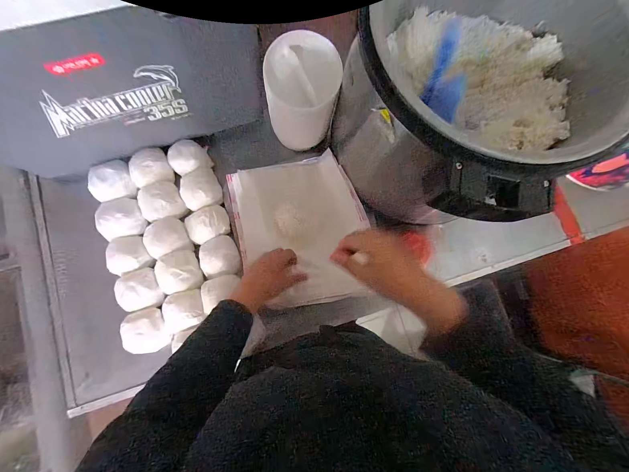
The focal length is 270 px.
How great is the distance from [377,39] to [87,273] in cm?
69.4

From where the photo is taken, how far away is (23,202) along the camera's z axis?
1.781 feet

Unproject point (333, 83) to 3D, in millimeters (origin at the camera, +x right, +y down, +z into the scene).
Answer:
(33, -262, 465)

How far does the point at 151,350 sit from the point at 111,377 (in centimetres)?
10.7

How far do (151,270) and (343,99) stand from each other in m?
0.472

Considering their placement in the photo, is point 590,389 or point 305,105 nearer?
point 305,105

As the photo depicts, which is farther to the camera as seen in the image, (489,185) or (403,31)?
(403,31)

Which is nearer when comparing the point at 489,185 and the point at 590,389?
the point at 489,185

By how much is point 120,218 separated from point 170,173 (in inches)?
5.07

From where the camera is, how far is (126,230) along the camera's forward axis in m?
0.539

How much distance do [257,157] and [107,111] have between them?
27.6cm

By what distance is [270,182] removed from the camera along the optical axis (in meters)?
0.574

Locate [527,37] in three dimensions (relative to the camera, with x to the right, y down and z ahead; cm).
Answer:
(34.3, -31.8, 43.6)

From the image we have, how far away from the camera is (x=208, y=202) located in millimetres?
541

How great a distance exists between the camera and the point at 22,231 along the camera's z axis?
1.774 ft

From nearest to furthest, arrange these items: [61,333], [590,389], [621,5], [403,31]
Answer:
[621,5] < [403,31] < [61,333] < [590,389]

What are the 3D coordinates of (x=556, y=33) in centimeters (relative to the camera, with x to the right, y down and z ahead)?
(36.6, -30.7, 41.0)

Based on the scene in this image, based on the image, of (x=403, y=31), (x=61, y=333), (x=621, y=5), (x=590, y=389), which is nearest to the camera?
(x=621, y=5)

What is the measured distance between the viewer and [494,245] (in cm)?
59.8

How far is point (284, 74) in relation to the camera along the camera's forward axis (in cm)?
44.7

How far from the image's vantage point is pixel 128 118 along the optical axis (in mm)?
449

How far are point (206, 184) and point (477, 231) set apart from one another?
59.8cm

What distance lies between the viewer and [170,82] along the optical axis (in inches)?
16.08
